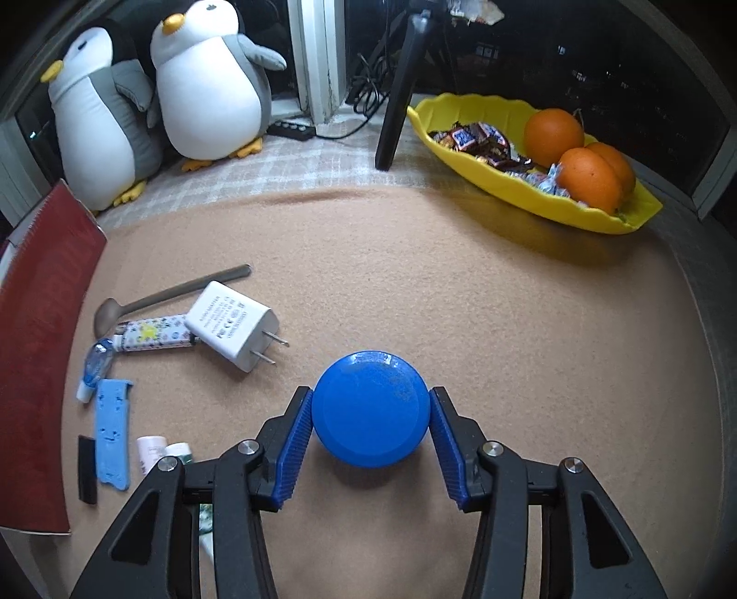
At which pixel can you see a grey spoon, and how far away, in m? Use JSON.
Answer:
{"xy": [171, 295], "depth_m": 0.175}

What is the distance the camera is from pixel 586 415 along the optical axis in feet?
0.452

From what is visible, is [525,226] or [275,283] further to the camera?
[525,226]

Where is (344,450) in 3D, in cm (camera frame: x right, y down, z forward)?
(-1.0, 5.1, 10.3)

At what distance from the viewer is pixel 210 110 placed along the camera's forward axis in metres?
0.193

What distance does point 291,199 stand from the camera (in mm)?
218

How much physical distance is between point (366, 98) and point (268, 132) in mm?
133

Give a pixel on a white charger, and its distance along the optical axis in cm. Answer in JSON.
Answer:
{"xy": [233, 325], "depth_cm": 14.1}

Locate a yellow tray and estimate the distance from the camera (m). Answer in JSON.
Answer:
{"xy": [552, 198], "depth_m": 0.150}

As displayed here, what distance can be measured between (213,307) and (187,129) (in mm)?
224

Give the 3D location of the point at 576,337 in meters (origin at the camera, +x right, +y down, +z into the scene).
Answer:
(0.146, 0.012, 0.162)

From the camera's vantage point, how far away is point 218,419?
140 mm

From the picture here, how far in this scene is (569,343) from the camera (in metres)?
0.160

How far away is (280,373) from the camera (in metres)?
0.153

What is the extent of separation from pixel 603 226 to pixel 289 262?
9.79 inches

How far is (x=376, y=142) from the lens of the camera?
0.870 ft

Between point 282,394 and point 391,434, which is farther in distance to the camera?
point 282,394

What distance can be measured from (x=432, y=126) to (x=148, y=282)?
29.4 cm

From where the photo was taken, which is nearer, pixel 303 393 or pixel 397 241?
pixel 303 393

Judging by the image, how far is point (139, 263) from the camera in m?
0.193

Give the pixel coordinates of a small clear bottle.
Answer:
(97, 364)

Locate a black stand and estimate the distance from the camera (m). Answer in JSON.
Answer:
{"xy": [399, 92], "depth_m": 0.188}

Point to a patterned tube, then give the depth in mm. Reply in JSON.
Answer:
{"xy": [152, 337], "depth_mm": 151}
